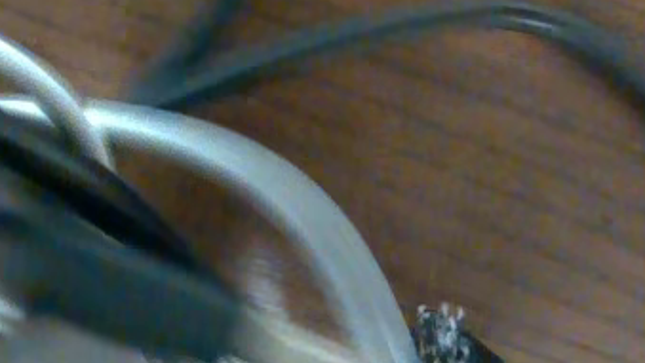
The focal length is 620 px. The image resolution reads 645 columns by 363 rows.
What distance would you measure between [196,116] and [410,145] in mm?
32

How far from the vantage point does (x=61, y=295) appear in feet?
0.221

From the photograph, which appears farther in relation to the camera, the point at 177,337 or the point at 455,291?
the point at 455,291

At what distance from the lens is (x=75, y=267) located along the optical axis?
6.8 cm

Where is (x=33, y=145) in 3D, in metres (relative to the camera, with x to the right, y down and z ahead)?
(-0.034, -0.004, 0.068)

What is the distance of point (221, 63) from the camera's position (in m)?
0.090

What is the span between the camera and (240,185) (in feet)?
0.308

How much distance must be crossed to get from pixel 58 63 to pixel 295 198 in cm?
4.2

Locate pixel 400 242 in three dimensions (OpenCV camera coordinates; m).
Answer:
(0.011, 0.009, 0.096)

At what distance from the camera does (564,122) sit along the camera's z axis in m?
0.092

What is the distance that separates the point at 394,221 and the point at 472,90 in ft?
0.073

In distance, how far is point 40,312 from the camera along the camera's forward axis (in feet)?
0.220

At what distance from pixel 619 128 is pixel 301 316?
0.054 m

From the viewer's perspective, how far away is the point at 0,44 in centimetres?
8.8

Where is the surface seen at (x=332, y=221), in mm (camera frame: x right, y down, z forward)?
(1, 6, 95)

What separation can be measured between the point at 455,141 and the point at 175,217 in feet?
0.143

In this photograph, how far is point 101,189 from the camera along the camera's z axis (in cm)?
7.3

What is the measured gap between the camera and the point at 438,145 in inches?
3.65

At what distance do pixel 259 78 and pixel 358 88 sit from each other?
1.4cm
